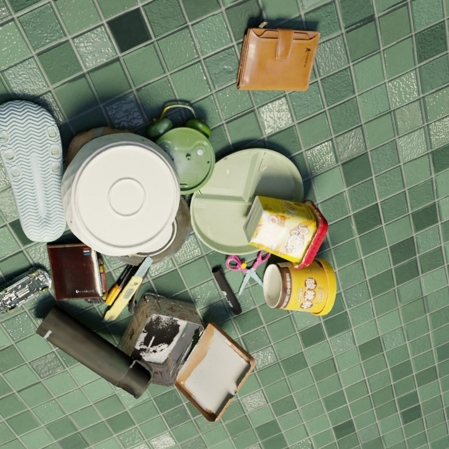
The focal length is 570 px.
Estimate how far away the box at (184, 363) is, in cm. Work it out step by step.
Endpoints: (133, 313), (241, 386)
Physical span ≈ 27.4 cm
Span in the image = √((241 − 133)² + (386 − 313)²) = 130 px
Distance from the camera = focal length × physical span / span in the image = 570 × 27.4 / 130 = 120.1 cm
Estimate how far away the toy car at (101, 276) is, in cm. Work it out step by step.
Endpoints: (101, 254), (88, 303)
Physical span ≈ 9.9 cm
Span in the image = √((101 − 88)² + (303 − 254)²) = 51 px
Distance from the camera = focal length × physical span / span in the image = 570 × 9.9 / 51 = 110.6 cm
